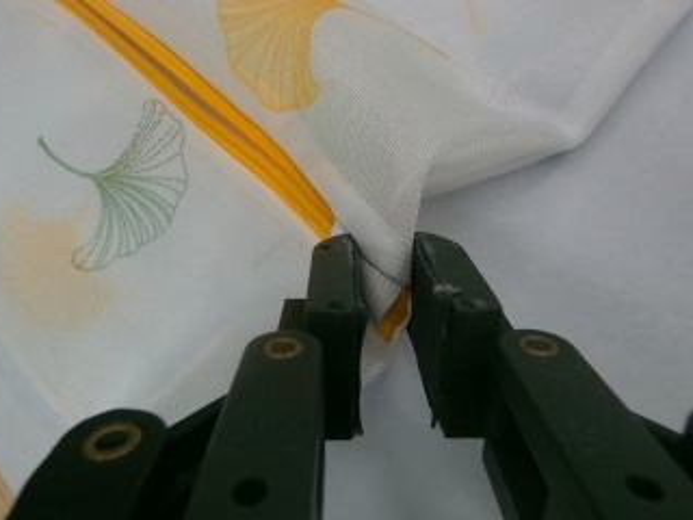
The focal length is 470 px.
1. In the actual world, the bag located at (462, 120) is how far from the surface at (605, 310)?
The actual distance between the bag located at (462, 120) and the surface at (605, 310) is close to 5.6 cm.
